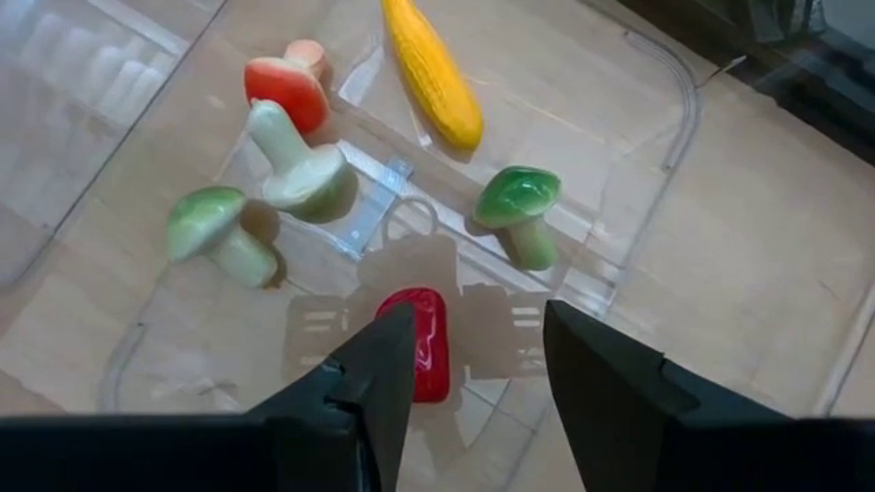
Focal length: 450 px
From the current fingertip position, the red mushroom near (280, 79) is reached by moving 5.9 cm to the left, 5.6 cm up and 5.1 cm forward.
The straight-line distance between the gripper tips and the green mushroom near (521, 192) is 5.2 cm.
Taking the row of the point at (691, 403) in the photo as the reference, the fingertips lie above it.
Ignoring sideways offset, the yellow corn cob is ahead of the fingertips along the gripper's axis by 6.5 cm.
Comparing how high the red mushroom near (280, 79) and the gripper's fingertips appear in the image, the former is higher.
